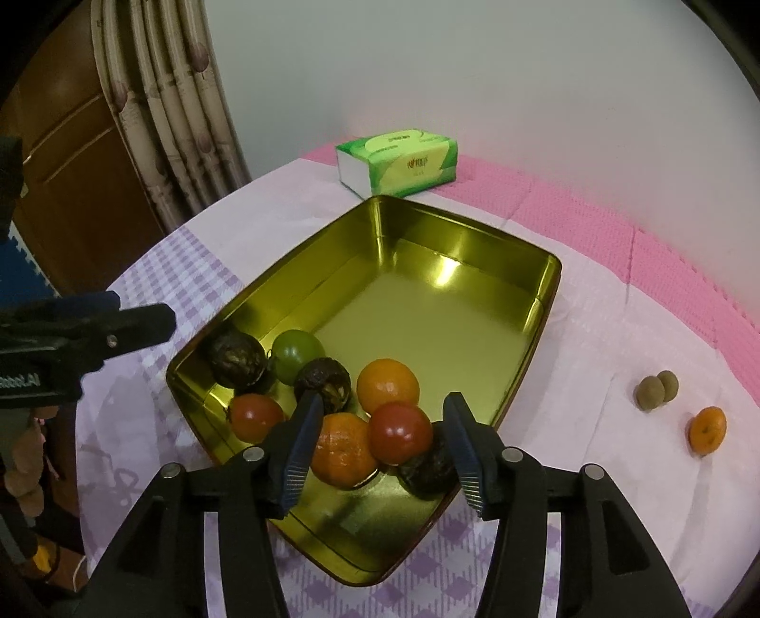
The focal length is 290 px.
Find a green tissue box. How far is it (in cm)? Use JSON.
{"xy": [397, 162], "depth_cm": 30.2}
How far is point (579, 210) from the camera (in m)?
0.304
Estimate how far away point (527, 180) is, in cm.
35.8
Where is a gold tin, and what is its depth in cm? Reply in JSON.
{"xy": [285, 271], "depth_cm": 21.2}
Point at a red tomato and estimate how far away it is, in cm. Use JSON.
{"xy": [254, 416], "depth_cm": 15.3}
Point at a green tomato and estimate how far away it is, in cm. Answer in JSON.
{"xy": [297, 357], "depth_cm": 17.3}
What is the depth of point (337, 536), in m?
0.130
